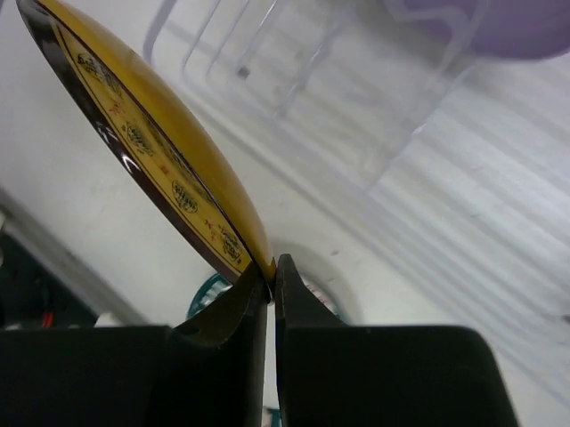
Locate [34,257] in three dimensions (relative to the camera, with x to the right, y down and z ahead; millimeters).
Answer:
(-345, 57, 476)

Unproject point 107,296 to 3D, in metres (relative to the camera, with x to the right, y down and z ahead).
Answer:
(-0.226, 0.101, 0.439)

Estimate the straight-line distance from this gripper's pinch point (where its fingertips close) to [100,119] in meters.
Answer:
0.096

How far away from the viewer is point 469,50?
0.925 feet

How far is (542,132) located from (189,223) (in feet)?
0.901

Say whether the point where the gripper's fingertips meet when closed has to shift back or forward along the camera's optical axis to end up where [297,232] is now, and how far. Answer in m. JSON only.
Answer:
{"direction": "forward", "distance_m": 0.198}

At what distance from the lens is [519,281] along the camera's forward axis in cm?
28.7

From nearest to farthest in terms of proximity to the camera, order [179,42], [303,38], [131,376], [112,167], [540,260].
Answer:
[131,376] → [540,260] → [303,38] → [179,42] → [112,167]

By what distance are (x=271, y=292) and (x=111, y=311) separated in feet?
1.330

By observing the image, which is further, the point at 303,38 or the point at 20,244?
the point at 20,244

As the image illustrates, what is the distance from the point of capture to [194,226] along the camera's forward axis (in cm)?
18.2

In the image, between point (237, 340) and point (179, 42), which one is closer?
point (237, 340)

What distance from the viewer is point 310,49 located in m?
0.325

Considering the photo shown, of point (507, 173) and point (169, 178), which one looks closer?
point (169, 178)

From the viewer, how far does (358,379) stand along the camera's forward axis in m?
0.030

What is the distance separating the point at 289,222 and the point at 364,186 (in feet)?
0.267

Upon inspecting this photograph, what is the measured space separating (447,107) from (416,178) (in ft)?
0.208

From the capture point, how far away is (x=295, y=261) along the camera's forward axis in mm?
351

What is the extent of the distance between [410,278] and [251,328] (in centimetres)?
26.9

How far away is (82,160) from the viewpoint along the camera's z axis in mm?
431

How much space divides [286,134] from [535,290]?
25.3cm

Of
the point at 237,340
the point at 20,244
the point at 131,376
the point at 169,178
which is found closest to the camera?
the point at 131,376

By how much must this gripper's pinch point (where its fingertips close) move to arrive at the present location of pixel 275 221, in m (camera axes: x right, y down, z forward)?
(-0.006, -0.013, 0.204)

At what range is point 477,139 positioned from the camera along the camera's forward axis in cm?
28.7

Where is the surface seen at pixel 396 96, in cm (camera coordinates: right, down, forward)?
(9.6, -10.4, 30.4)

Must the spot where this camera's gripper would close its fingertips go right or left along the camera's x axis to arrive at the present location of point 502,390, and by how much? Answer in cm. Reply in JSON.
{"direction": "right", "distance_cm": 2.4}

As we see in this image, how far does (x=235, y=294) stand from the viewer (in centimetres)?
9.8
